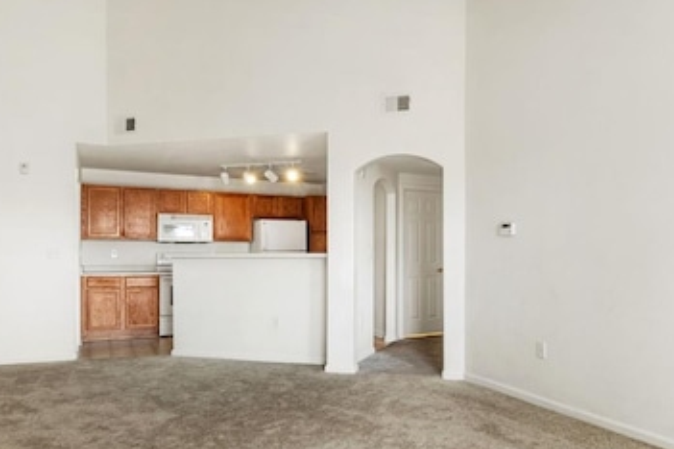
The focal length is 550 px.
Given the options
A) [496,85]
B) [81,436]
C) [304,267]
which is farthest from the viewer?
[304,267]

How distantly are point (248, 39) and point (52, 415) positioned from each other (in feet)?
12.4

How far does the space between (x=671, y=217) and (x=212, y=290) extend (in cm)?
481

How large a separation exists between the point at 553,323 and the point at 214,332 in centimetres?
390

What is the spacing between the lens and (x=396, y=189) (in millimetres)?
7372

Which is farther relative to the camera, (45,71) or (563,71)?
(45,71)

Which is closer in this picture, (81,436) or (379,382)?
(81,436)

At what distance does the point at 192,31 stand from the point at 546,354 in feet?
15.4

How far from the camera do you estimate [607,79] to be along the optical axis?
3.65 m

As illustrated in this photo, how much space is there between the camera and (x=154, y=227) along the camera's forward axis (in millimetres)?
8388

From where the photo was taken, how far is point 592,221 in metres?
3.70

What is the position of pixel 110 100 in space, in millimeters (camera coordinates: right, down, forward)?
(-2414, -1327, 6379)

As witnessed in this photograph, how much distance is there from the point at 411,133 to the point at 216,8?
2450 mm

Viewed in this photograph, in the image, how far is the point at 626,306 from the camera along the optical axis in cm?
342

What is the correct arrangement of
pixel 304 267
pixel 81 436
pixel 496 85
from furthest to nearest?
pixel 304 267 > pixel 496 85 > pixel 81 436

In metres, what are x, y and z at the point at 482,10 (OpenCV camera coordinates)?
(1.31, -1.88, 4.82)

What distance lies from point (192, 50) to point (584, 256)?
14.4 feet

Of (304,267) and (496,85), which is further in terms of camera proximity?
(304,267)

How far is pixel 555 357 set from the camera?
3.96m

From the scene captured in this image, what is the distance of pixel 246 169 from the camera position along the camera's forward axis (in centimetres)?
769

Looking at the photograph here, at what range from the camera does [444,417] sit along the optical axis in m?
3.85

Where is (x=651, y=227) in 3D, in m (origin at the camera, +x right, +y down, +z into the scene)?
(2.02, 0.02, 3.29)

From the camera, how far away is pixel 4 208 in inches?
242
